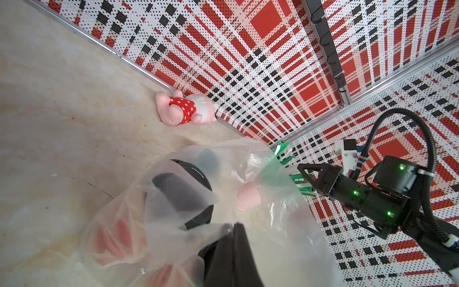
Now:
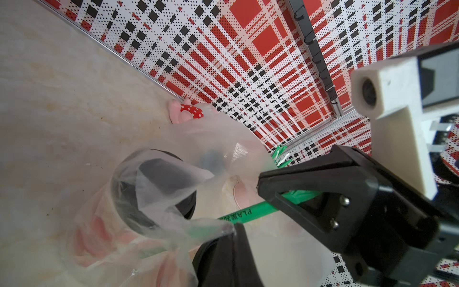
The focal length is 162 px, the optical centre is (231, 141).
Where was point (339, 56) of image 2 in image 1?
[350, 37]
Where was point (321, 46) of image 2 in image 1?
[331, 26]
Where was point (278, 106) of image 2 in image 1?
[281, 95]
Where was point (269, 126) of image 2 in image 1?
[270, 116]
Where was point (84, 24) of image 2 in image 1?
[52, 4]
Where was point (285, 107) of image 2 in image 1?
[288, 96]
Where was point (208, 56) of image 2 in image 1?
[200, 39]
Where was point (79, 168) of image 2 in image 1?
[43, 181]
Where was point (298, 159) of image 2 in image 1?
[301, 151]
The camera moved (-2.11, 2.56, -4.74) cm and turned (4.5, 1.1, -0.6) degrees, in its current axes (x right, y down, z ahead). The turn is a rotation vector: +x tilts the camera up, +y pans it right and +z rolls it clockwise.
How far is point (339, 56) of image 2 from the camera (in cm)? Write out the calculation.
Same point in image 1: (350, 37)
Lens distortion: small, but non-square pixels can throw off triangulation
Estimated depth ≈ 60.4 cm
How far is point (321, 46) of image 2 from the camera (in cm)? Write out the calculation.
Same point in image 1: (331, 26)
Lens distortion: small, but non-square pixels can throw off triangulation
Estimated depth ≈ 56.7 cm
